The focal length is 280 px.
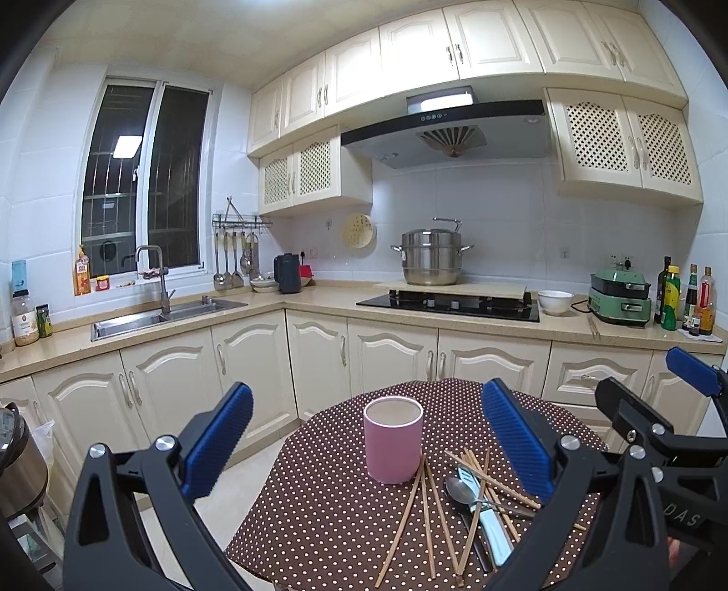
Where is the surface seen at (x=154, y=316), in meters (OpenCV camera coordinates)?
(-0.977, 0.057, 1.021)

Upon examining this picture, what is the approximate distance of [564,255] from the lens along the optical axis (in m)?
1.083

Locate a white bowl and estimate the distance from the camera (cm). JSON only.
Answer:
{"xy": [555, 303], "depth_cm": 84.4}

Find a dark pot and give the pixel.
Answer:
(16, 459)

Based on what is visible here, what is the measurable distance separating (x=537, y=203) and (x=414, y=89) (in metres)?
0.784

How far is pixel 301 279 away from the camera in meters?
1.813

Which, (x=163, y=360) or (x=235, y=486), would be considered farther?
(x=235, y=486)

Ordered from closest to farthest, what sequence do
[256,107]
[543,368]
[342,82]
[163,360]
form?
[543,368]
[163,360]
[342,82]
[256,107]

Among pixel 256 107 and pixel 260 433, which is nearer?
pixel 260 433

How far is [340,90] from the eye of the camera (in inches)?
44.37

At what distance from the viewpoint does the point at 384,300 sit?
1.263 metres

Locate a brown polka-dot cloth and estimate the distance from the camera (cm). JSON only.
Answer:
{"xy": [328, 505], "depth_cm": 29.2}

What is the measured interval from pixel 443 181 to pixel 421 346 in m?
0.918

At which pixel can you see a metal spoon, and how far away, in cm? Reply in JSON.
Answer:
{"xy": [457, 483], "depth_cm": 26.9}

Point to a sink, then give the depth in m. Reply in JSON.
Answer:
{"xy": [150, 318], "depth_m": 0.985}

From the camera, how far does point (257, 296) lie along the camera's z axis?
1.507m

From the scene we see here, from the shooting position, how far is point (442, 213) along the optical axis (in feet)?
4.607

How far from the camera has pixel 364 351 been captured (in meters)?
1.138

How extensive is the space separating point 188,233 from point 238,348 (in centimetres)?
88.2

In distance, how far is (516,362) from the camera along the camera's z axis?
80.5 cm

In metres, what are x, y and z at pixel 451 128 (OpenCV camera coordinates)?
(0.357, -0.735, 0.963)

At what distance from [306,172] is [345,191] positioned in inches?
11.69

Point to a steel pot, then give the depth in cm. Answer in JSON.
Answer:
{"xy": [431, 257], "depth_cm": 113.2}
